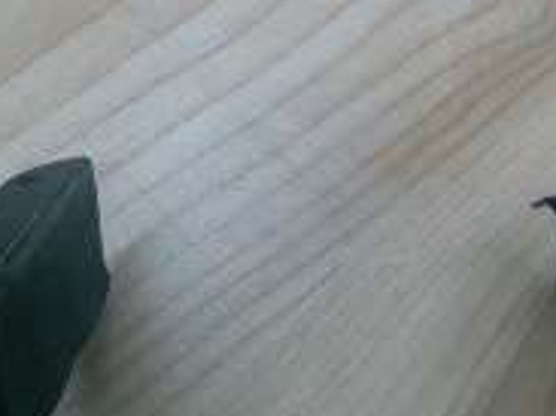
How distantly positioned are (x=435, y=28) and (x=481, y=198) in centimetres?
3.7

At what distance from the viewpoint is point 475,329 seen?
10.3cm

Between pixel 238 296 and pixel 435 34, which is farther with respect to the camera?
pixel 435 34

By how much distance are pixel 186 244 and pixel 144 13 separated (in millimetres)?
50

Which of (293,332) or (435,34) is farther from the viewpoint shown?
(435,34)

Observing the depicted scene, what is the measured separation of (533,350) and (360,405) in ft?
0.093

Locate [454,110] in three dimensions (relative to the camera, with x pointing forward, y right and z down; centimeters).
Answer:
(12.0, 3.2, -1.8)

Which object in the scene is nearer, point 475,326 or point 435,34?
point 475,326

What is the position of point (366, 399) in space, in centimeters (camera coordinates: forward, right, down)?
(9.8, 1.3, 2.9)

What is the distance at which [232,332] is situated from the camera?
0.103m

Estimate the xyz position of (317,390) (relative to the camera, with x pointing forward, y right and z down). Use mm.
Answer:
(99, 6, 28)

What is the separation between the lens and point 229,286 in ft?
0.348

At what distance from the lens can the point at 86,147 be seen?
11.8 cm

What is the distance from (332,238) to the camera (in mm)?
109

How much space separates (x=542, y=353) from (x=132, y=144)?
77mm

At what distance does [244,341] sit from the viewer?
102mm

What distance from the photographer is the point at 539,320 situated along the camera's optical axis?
10.3 cm

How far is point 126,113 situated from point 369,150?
0.044m

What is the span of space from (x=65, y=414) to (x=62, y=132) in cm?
4.9

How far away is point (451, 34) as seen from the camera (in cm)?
12.7

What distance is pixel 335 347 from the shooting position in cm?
10.2
